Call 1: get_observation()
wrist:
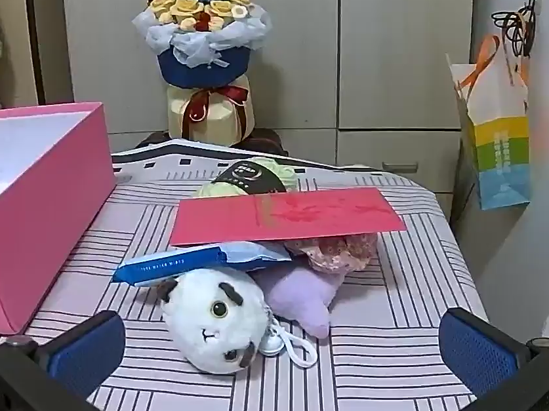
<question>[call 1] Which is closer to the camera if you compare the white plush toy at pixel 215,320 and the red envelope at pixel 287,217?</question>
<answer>the white plush toy</answer>
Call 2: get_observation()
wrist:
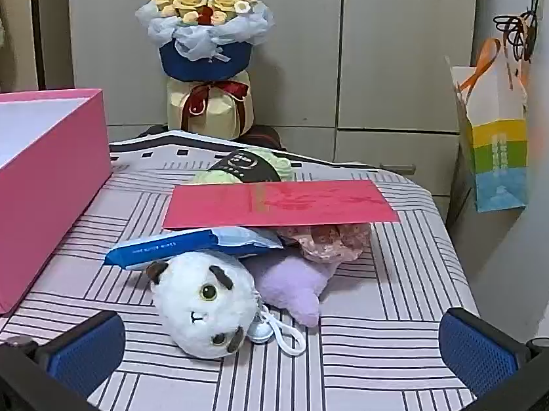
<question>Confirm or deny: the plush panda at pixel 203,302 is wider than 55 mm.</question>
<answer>yes</answer>
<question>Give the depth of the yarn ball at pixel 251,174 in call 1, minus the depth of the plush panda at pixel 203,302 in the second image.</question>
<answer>154 mm</answer>
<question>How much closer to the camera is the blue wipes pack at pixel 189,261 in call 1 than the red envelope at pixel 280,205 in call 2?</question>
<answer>53 mm</answer>
